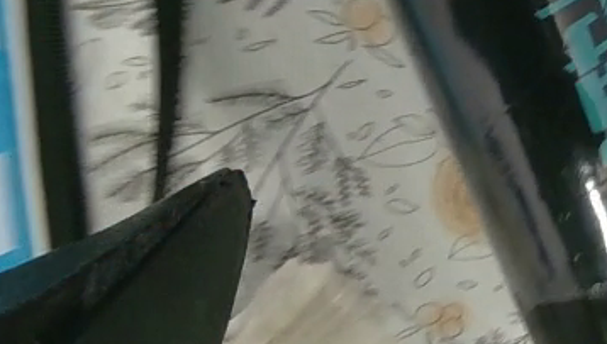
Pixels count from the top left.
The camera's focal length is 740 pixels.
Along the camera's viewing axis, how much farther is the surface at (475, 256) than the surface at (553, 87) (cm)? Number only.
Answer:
9.2
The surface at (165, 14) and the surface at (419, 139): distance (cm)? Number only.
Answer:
8.7
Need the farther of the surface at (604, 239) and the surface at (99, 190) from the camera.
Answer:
surface at (99, 190)
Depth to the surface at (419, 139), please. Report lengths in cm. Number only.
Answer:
23.4
